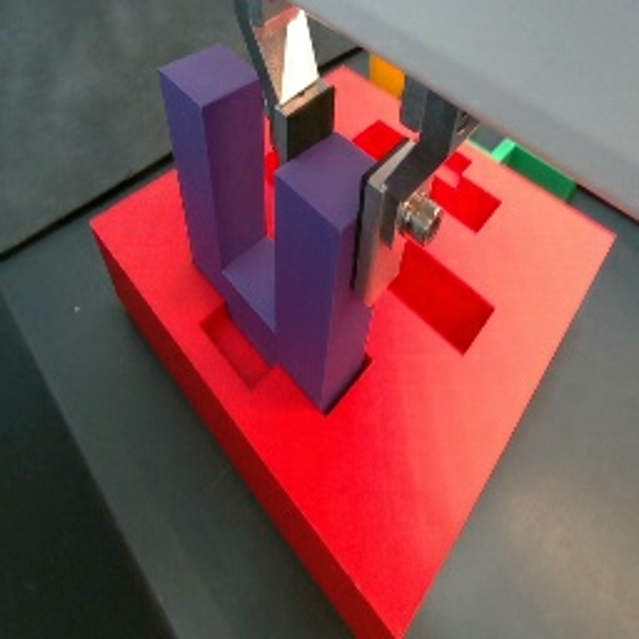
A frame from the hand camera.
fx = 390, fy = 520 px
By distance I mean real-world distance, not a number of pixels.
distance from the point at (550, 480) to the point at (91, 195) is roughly 361 mm
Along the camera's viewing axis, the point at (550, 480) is 219 mm out.
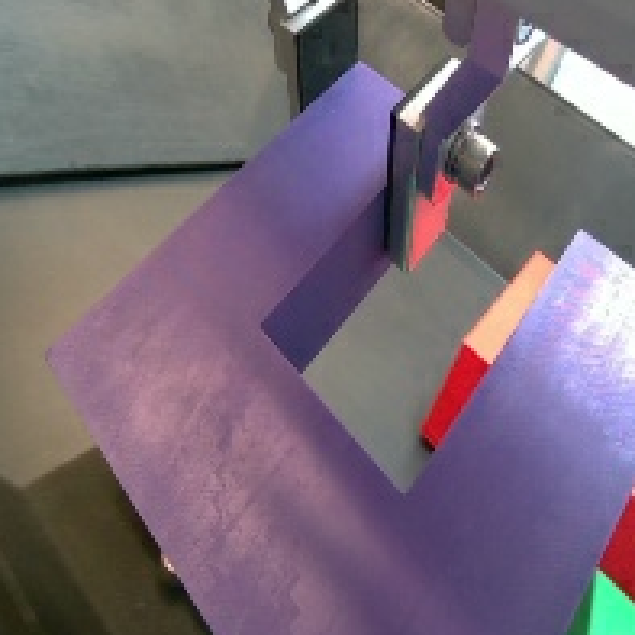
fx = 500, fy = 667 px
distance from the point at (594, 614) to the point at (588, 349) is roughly 143 mm
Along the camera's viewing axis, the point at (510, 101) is 516 mm out.
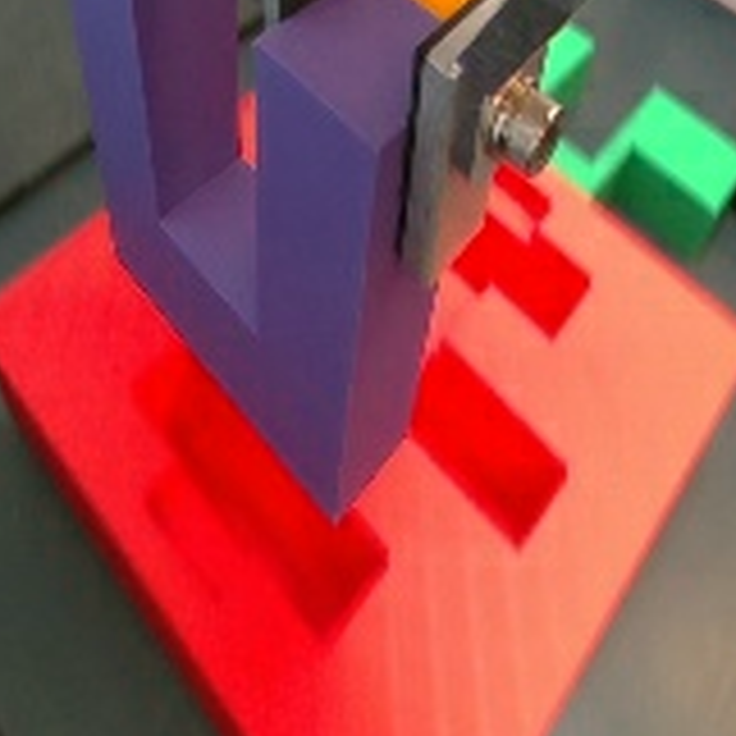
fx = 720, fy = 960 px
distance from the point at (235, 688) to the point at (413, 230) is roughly 140 mm
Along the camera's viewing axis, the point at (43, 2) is 368 mm out.
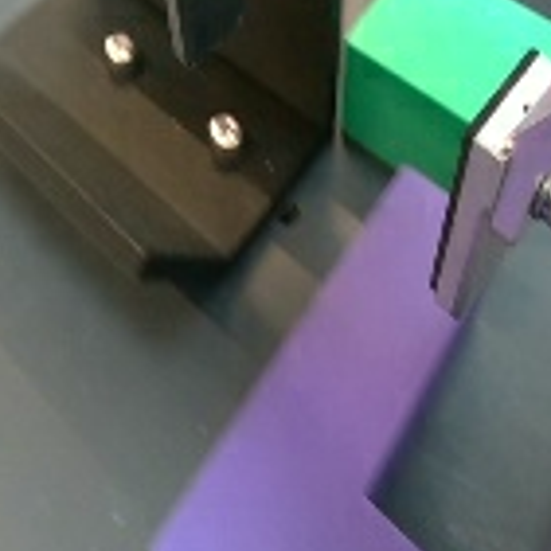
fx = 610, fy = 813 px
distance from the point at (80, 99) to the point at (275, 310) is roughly 92 mm
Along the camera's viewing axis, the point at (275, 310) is 184 mm out.
